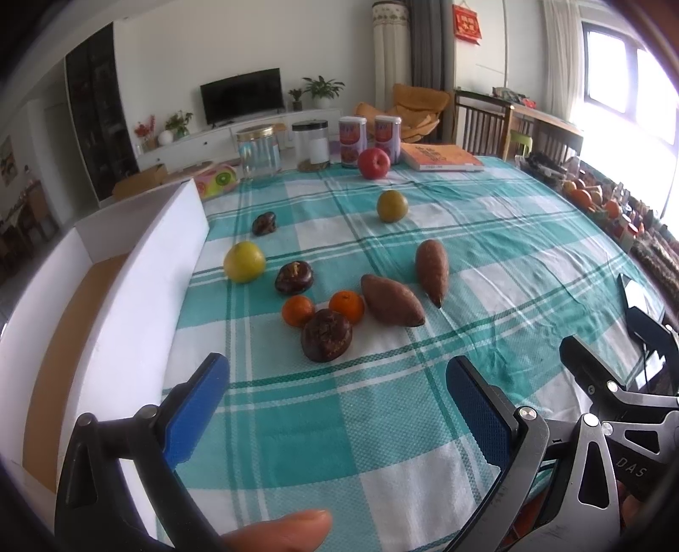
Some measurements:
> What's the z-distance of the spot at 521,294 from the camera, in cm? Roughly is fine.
The camera is 27 cm from the spot at 521,294.
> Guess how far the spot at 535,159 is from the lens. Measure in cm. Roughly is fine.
Roughly 73 cm from the viewpoint.
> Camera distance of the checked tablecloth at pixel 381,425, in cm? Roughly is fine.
Maybe 18 cm.
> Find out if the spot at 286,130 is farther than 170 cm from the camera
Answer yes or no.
yes
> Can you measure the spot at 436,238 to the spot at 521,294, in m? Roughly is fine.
My estimate is 0.15 m.
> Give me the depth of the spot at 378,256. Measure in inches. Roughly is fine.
Looks like 13 in.
